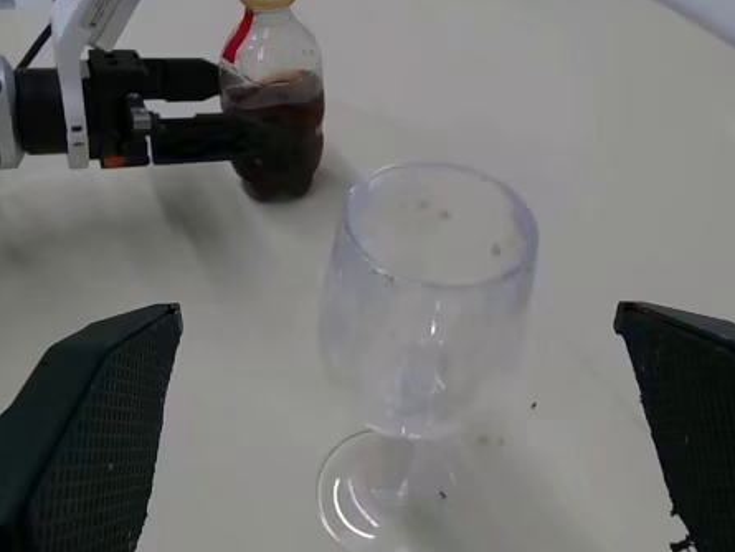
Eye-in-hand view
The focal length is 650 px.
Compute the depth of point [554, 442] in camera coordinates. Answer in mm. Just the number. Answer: 343
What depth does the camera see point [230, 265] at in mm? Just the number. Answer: 410
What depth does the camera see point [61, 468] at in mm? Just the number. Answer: 63
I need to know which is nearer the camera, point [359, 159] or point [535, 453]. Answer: point [535, 453]
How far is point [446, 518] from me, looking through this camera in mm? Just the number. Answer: 312
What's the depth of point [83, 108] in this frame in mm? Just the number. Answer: 338
